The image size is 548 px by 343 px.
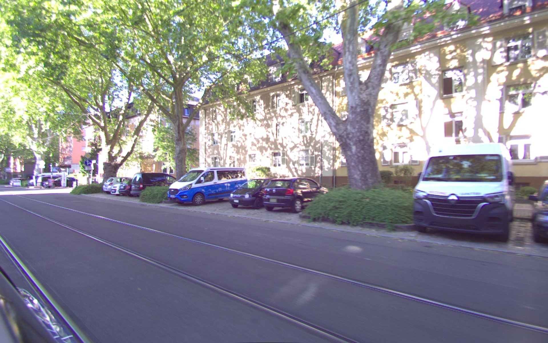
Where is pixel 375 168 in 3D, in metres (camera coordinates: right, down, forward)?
(3.76, -0.06, 10.08)

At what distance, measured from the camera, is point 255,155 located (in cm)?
3063

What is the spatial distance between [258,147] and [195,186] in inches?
614

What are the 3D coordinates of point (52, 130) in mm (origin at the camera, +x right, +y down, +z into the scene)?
(-35776, -6365, 46921)

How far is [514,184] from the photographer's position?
6.77 m

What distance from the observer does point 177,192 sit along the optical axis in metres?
14.9

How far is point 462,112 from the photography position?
18471mm

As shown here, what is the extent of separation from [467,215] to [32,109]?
34395 mm

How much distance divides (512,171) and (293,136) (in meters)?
20.7

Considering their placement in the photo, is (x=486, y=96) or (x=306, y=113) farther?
(x=306, y=113)

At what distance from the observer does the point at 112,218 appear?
10.8 meters

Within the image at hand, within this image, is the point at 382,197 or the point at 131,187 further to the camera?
the point at 131,187

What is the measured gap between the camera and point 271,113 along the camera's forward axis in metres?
29.0

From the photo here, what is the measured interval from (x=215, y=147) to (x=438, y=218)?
30382mm

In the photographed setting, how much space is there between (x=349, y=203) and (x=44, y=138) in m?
66.0

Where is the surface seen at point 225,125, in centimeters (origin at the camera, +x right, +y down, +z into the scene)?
(-528, -523, 3375)

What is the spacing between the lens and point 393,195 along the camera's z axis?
884 centimetres

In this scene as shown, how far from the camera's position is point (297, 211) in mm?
11573

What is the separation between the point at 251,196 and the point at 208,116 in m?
25.3

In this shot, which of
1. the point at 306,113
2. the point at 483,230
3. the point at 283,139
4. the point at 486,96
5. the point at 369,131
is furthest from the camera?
the point at 283,139

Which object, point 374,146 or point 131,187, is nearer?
point 374,146

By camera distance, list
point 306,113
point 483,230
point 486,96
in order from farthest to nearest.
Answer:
point 306,113 > point 486,96 > point 483,230

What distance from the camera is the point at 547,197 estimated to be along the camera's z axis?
6893mm
